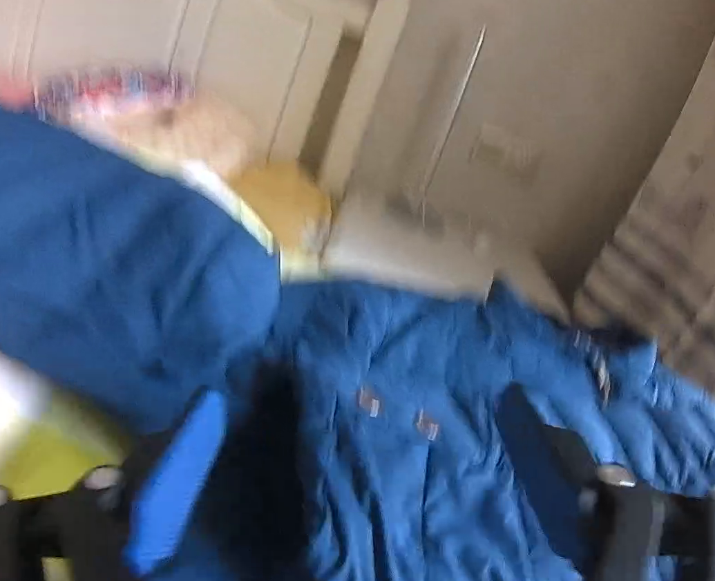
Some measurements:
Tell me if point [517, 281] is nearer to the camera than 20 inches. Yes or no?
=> No.
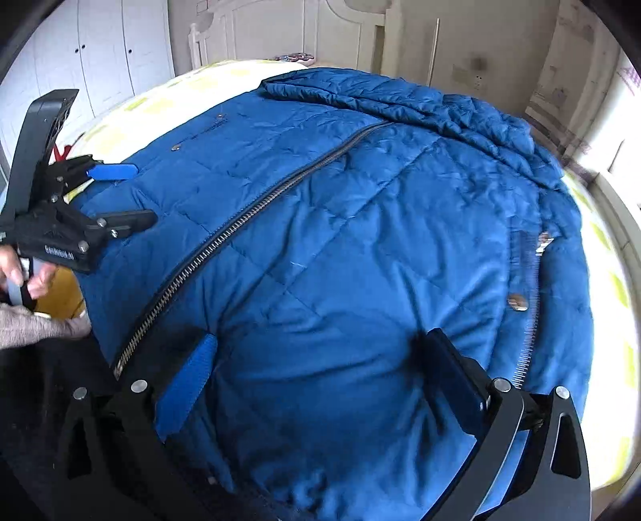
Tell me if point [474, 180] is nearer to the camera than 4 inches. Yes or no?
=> No.
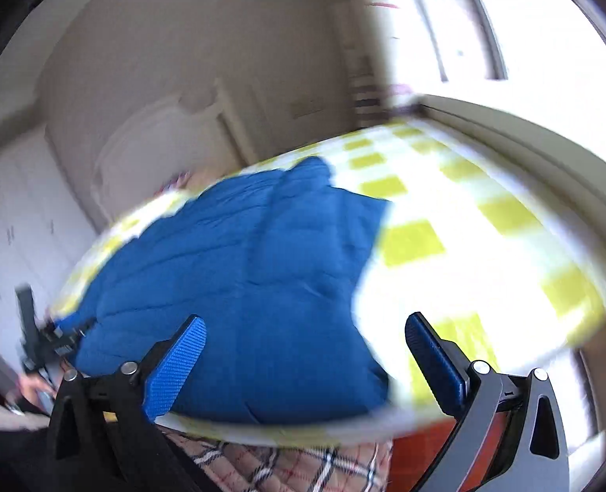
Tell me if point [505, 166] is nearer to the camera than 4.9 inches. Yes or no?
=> No.
